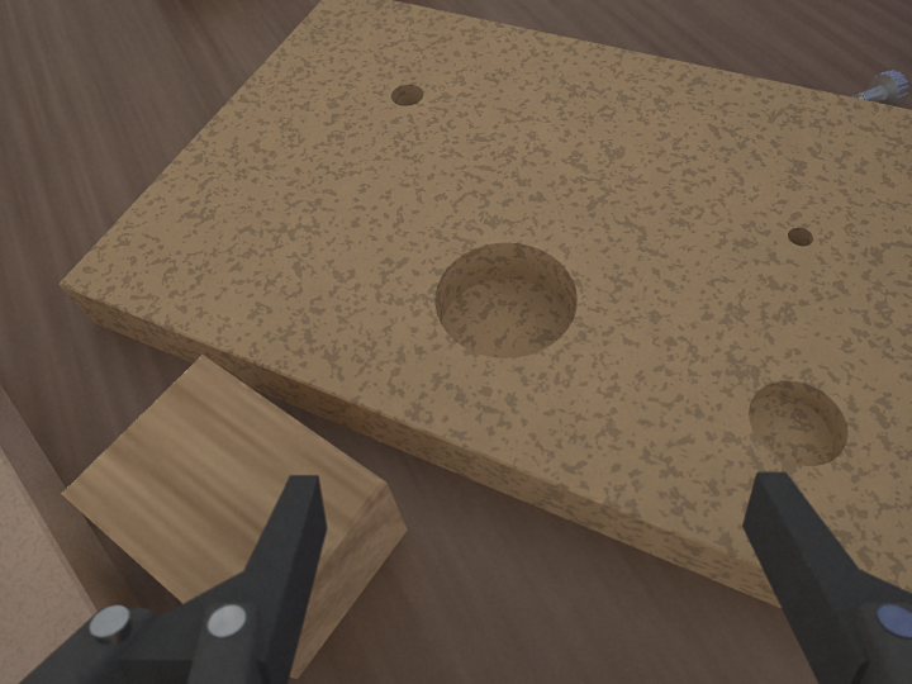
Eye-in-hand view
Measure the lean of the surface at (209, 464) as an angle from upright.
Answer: 90°
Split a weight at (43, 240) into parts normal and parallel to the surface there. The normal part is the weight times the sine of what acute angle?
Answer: 90°
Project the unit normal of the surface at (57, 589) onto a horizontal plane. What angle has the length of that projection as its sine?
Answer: 0°
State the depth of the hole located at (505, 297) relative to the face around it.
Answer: 0.6 in
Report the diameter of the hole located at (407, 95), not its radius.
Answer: 0.4 in
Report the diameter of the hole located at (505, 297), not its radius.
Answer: 1.4 in
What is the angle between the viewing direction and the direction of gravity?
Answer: 32°
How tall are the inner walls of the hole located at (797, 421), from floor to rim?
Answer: 0.3 in
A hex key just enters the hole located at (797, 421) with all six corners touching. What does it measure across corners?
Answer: 0.8 in
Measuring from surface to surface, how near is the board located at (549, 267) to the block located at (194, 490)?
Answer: 0.3 in
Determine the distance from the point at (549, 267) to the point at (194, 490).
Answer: 4.0 in
